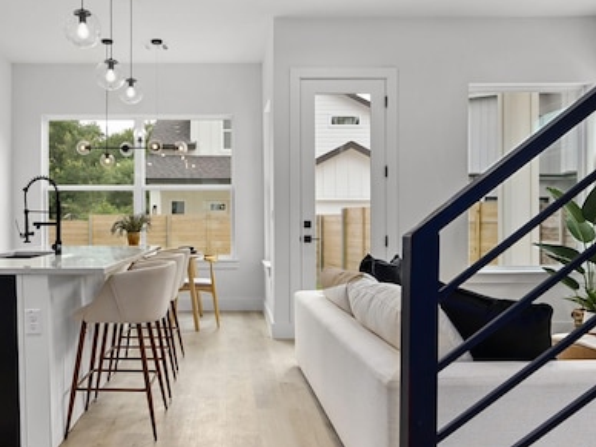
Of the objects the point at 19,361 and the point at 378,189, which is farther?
the point at 378,189

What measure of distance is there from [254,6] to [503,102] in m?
2.67

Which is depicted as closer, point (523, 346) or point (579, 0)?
point (523, 346)

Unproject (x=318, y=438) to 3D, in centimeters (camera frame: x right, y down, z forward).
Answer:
(10, 108, 295)

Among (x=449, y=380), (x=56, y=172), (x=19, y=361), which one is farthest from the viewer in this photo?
(x=56, y=172)

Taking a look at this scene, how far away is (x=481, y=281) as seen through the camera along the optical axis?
5.84 m

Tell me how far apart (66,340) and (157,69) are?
184 inches

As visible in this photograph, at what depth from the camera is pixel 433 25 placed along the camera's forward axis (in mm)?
5730

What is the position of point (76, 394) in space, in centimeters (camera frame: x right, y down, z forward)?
(-118, 91, 299)

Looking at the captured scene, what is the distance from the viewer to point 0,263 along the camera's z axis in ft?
9.32

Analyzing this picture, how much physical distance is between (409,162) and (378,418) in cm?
383

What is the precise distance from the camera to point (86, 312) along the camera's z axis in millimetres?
2932

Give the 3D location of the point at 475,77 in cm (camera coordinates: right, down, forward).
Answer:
(165, -138, 579)

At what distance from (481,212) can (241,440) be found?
400cm

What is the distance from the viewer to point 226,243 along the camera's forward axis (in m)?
7.08

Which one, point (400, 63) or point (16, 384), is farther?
point (400, 63)

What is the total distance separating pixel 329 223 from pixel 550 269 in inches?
79.0

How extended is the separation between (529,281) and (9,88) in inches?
238

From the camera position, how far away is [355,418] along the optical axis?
8.02 feet

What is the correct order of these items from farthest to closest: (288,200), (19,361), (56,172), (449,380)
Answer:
(56,172), (288,200), (19,361), (449,380)

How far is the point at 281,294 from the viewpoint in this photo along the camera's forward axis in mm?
5451

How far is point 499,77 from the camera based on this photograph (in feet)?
19.1

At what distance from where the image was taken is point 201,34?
5870mm
